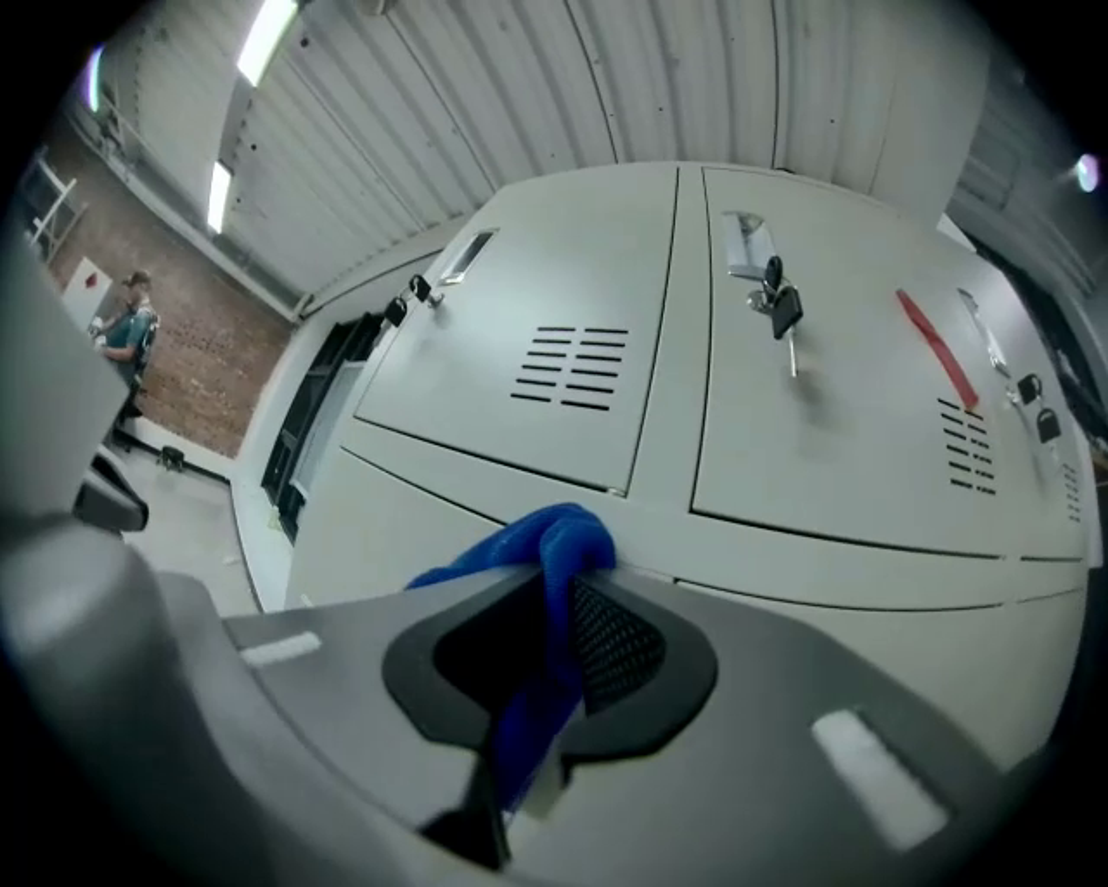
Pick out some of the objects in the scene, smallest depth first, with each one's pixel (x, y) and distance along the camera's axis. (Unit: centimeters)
black key: [773, 274]; 11.1 cm
white metal locker: [537, 354]; 16.8 cm
black key: [395, 312]; 20.1 cm

